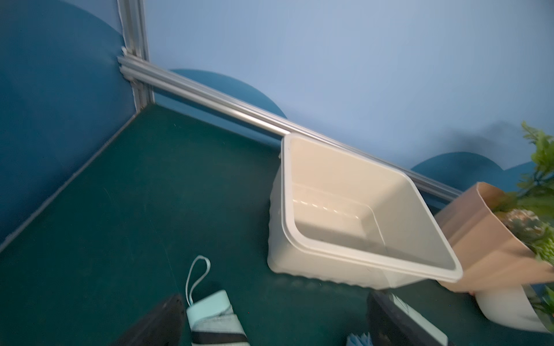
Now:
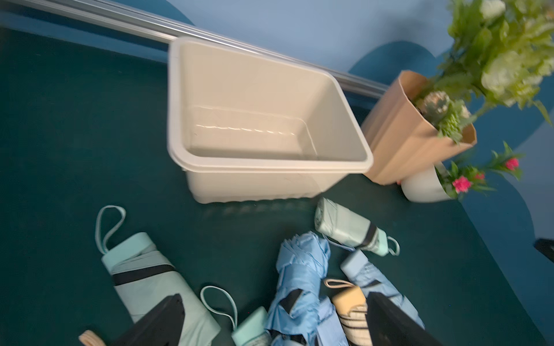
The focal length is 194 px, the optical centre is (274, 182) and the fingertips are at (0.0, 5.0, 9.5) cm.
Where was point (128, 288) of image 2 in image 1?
out of view
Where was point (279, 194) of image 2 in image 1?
[348, 280]
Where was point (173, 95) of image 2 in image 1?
[287, 179]
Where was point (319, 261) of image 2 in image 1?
out of view
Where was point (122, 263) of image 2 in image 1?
[204, 320]
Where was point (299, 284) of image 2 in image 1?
out of view
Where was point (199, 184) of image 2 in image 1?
[288, 257]
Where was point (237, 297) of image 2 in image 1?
out of view
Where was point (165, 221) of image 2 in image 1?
[240, 281]
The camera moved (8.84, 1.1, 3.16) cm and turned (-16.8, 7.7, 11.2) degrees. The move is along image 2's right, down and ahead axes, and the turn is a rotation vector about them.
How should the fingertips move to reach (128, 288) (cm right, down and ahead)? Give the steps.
Match in image 1: out of view, so can't triangulate
Depth ≈ 21.9 cm
Right of the camera ≈ -16.5 cm
Down from the camera ≈ 11.2 cm
Offset = (right, down, depth) − fingertips = (-16.5, 11.2, 21.9) − (0.0, 5.0, 9.5) = (-16.5, 6.2, 12.4) cm
Would the fingertips close on that exact spot? no
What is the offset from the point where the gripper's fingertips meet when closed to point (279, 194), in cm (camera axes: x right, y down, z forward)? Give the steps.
Match in image 1: (348, 280)
Lens distortion: small
With the camera's turn undone = (348, 280) rotated by (16.8, -7.7, -11.2) degrees = (325, 203)
Disparity in x = 325 − 279 = 46 px
Pixels from centre = 325 − 274 = 51 px
Depth = (focal length × move right − pixels from centre × move ahead) / disparity = (194 × 8.84 − 51 × 3.16) / 46 = (1714.96 − 161.16) / 46 = 1553.8 / 46 = 33.8 cm
Right of the camera ≈ 1.0 cm
Down from the camera ≈ 2.0 cm
Offset = (right, down, depth) − fingertips = (1.0, 2.0, 33.8) − (0.0, 5.0, 9.5) = (1.0, -3.0, 24.3) cm
Would the fingertips close on that exact spot? no
